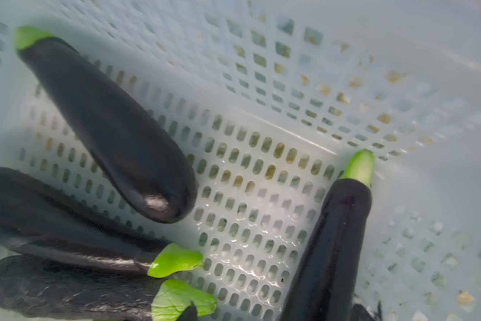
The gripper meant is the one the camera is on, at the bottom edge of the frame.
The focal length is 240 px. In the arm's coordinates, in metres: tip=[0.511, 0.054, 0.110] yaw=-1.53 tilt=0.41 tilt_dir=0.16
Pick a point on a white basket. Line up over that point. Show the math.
White basket: pixel (394, 77)
Spot straight below the gripper: (274, 246)
Gap right in the image ≈ 0.047 m
Gap up in the image ≈ 0.087 m
Image right, in the arm's axes = (cos(yaw), sin(yaw)) = (cos(-1.53), sin(-1.53)) = (0.041, -0.999)
Image up, in the arm's axes = (-sin(yaw), cos(yaw)) = (0.999, 0.041)
Move = gap right × image right + gap up × image up = 0.047 × (0.041, -0.999) + 0.087 × (0.999, 0.041) = (0.089, -0.043) m
Target = tip + move = (0.511, 0.054) + (0.089, -0.043) = (0.600, 0.011) m
Length of the move = √(0.089² + (-0.043)²) = 0.099 m
Lined up to begin with (within 0.02 m)? 0.099 ≥ 0.02, so no
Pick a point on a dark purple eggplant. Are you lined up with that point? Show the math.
Dark purple eggplant: pixel (15, 210)
Spot straight below the gripper: (274, 246)
Gap right in the image ≈ -0.158 m
Gap up in the image ≈ 0.030 m
Image right, in the arm's axes = (cos(yaw), sin(yaw)) = (cos(-1.53), sin(-1.53)) = (0.041, -0.999)
Image up, in the arm's axes = (-sin(yaw), cos(yaw)) = (0.999, 0.041)
Move = gap right × image right + gap up × image up = -0.158 × (0.041, -0.999) + 0.030 × (0.999, 0.041) = (0.023, 0.159) m
Target = tip + move = (0.511, 0.054) + (0.023, 0.159) = (0.534, 0.213) m
Length of the move = √(0.023² + 0.159²) = 0.161 m
Lined up (within 0.02 m)? 0.161 ≥ 0.02, so no
